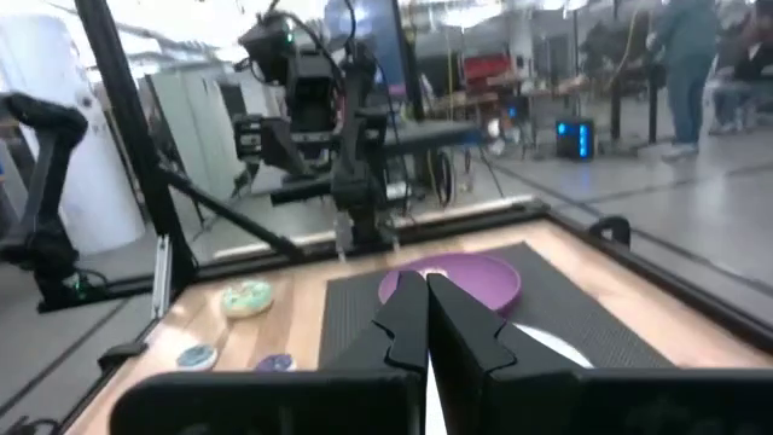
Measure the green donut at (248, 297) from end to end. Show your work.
Physical size: about 7.8 cm
Edge pixels: (222, 304), (272, 292)
Apparent size = sqrt((272 - 222)^2 + (304 - 292)^2) = 51 px
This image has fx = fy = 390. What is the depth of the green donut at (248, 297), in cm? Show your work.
Distance from the camera = focal length * physical size / apparent size = 390 * 7.8 / 51 = 59.6 cm
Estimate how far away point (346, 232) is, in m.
0.804
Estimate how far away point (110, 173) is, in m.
3.330
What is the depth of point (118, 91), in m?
0.649
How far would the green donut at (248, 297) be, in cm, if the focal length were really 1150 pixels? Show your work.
Distance from the camera = focal length * physical size / apparent size = 1150 * 7.8 / 51 = 175.9 cm
